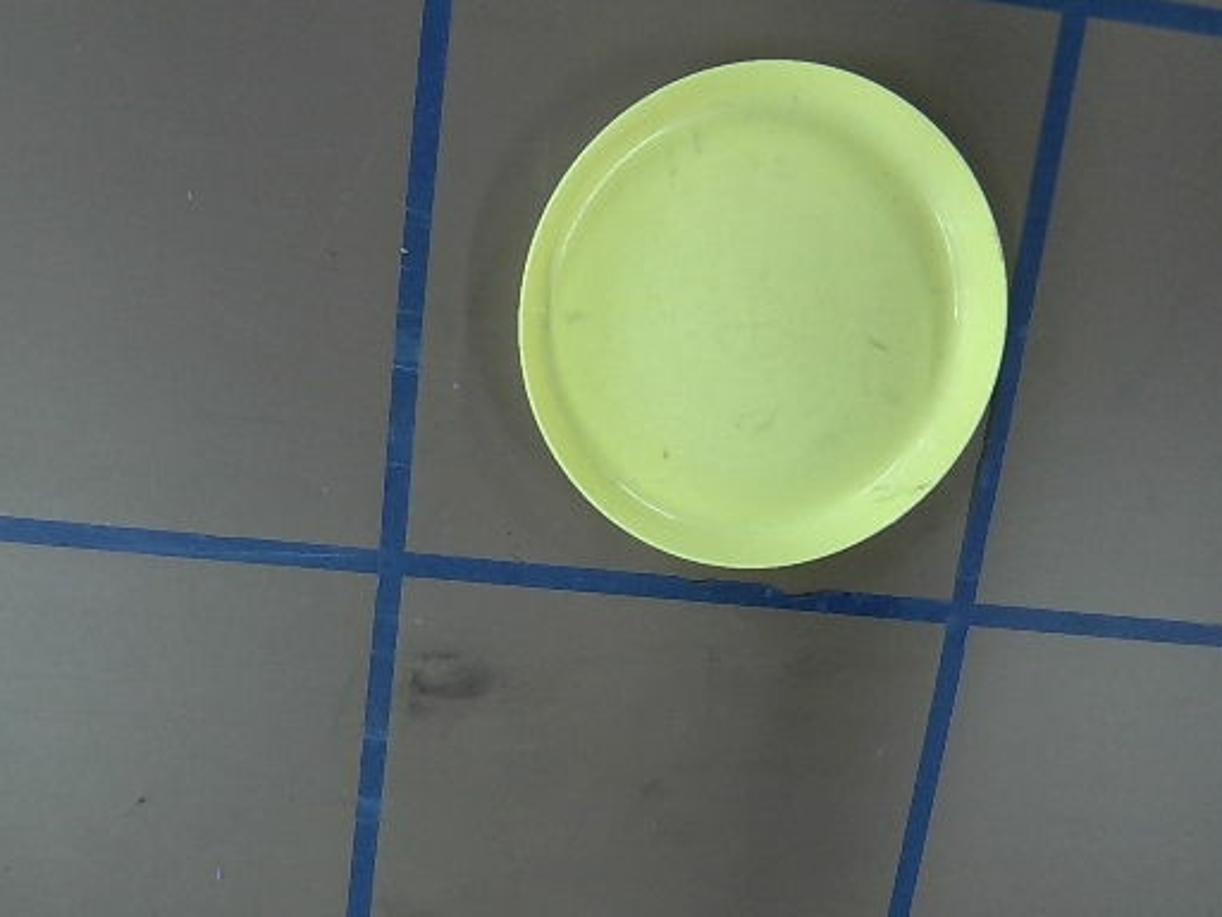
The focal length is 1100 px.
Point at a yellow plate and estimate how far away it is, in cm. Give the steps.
Position in the image: (764, 314)
Edges: (762, 60), (762, 569)
Size in pixels = 569 - 60 = 509 px
Real size ≈ 18.7 cm
Distance = focal length * real size / size in pixels = 1100 * 18.7 / 509 = 40.4 cm
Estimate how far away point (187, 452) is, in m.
0.423
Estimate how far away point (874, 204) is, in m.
0.417
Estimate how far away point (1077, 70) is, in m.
0.417
